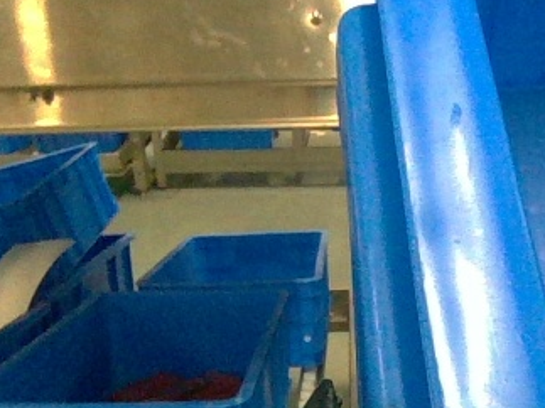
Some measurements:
Where along the depth axis is pixel x=373, y=300, counting from the camera, in m? Reply in plain English.
Answer:
I'd estimate 0.096 m.
Next, the distance between pixel x=137, y=14 and pixel x=178, y=88. (Unit: m) Reply in plain English.
Answer:
0.055 m or so.
What depth would a depth sensor at the camera report for pixel x=434, y=400, in m? Reply in plain English.
Answer:
That's 0.073 m.
